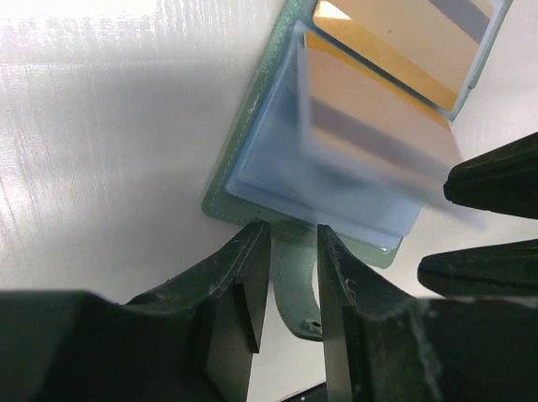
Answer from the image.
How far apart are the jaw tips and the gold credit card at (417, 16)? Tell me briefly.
11.1 centimetres from the fingertips.
